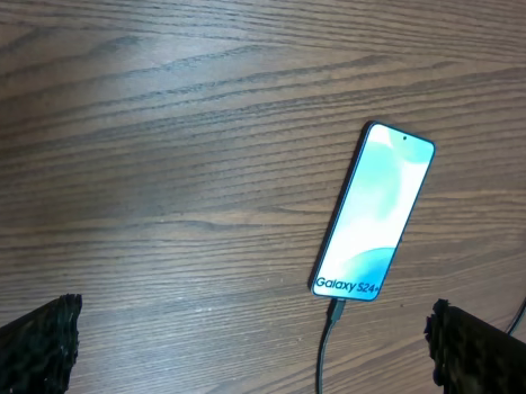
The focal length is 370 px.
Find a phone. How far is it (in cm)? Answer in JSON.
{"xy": [393, 153], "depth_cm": 30.8}
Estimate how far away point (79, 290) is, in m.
0.258
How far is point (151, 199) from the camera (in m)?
0.257
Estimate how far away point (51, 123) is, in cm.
22.3
